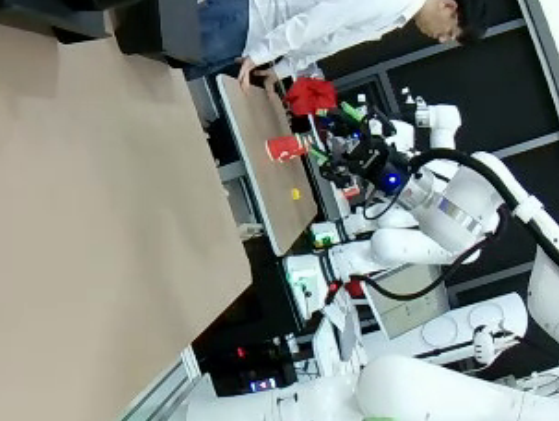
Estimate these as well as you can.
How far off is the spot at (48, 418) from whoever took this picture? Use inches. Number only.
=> 19.1
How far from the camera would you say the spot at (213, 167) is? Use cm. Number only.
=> 118.9
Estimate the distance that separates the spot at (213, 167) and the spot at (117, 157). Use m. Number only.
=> 0.417
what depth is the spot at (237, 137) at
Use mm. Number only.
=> 2021
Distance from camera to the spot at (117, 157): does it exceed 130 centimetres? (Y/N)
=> N.
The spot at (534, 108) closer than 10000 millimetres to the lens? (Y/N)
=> Y.
